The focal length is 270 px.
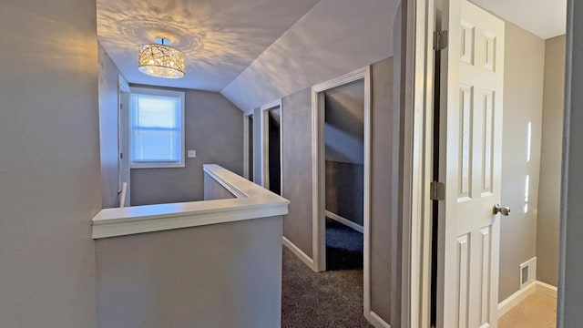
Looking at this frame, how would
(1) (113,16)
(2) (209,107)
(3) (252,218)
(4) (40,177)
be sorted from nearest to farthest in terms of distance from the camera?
(4) (40,177)
(3) (252,218)
(1) (113,16)
(2) (209,107)

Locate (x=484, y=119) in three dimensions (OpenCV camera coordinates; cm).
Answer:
(108, -25, 153)

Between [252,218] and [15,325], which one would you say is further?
[252,218]

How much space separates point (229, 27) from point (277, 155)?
2.67 meters

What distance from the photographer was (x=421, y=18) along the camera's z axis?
4.08 ft

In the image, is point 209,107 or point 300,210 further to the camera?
point 209,107

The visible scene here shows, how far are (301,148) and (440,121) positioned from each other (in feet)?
6.04

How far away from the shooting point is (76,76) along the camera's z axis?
969 millimetres

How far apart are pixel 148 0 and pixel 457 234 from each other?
2.36 meters

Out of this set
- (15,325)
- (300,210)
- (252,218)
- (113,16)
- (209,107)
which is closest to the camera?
(15,325)

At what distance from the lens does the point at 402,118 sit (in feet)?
4.53

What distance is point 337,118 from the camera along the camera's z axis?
3514 millimetres

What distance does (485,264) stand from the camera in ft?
5.22

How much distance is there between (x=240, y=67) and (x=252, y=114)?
52.5 inches

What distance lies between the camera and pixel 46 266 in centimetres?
68

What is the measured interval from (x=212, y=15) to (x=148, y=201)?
3.51m

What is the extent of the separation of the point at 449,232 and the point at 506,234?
113cm

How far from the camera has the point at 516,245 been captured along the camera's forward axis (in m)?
2.15

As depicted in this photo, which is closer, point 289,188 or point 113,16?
point 113,16

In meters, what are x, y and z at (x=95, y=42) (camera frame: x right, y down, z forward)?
(-0.89, -0.55, 1.24)

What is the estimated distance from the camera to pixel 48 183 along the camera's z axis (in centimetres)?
71

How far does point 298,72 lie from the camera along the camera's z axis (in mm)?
2686

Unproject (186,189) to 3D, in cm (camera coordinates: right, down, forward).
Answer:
(-184, 44, 478)
